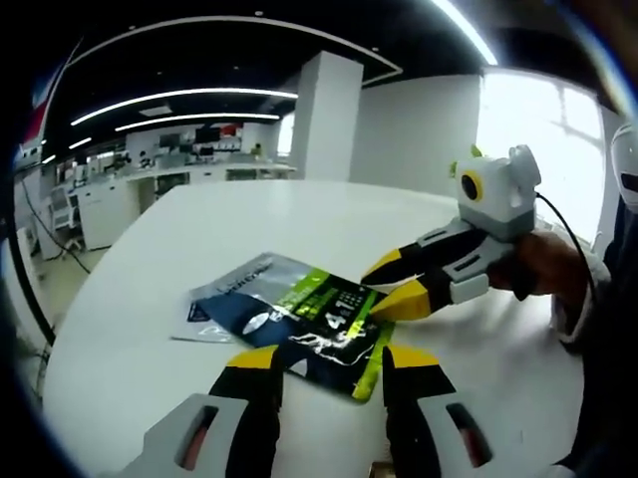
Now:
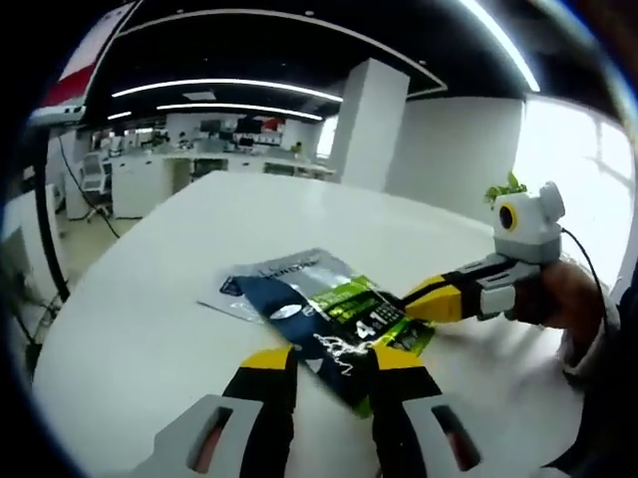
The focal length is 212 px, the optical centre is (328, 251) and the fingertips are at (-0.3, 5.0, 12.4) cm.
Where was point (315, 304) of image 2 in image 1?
[281, 308]
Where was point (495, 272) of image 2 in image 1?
[463, 253]
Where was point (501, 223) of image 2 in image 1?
[465, 192]
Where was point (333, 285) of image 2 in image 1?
[292, 284]
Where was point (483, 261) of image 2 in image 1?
[447, 228]
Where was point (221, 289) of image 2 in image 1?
[189, 318]
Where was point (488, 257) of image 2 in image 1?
[452, 223]
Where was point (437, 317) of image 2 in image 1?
[406, 316]
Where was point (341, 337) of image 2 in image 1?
[316, 333]
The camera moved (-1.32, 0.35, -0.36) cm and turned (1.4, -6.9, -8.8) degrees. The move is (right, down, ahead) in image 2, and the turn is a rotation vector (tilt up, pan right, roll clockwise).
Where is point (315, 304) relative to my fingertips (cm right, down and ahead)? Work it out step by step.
In image 1: (281, 308)
Lens distortion: too large to triangulate
Depth: about 15.9 cm
Right of the camera = (x - centre x) * depth / focal length = (315 - 328) * 15.9 / 212 = -1.0 cm
Down from the camera = (y - centre y) * depth / focal length = (304 - 251) * 15.9 / 212 = 4.0 cm
Offset = (right, down, depth) - fingertips = (-1.0, 4.0, 15.9) - (-0.3, 5.0, 12.4) = (-0.7, -1.0, 3.5) cm
Would closing now pinch that exact spot? no
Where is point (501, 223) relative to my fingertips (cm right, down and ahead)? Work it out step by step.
In image 1: (465, 192)
Lens distortion: too large to triangulate
Depth: about 15.9 cm
Right of the camera: about 17.4 cm
Down from the camera: about -2.8 cm
Offset = (right, down, depth) - fingertips = (17.4, -2.8, 15.9) - (-0.3, 5.0, 12.4) = (17.7, -7.8, 3.5) cm
Would closing now pinch that exact spot? no
